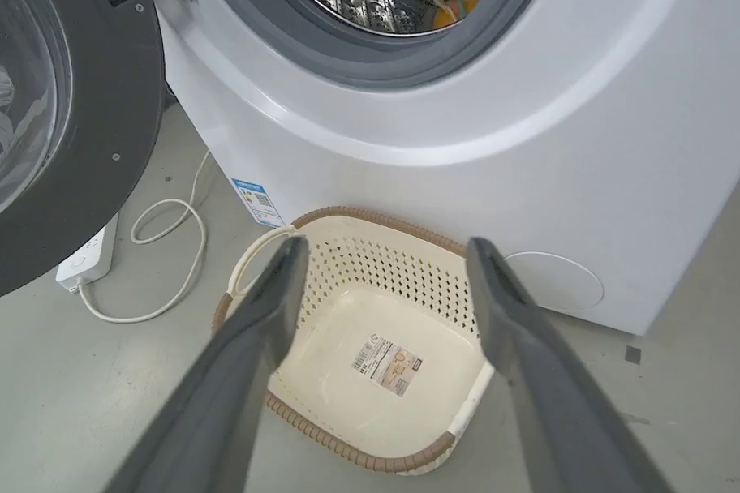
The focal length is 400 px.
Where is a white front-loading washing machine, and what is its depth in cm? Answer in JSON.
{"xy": [530, 110], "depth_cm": 32.6}
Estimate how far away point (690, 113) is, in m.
0.254
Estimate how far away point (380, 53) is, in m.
0.397
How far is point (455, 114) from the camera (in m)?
0.366
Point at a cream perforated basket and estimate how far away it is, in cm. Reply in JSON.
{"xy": [379, 382], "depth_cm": 50.7}
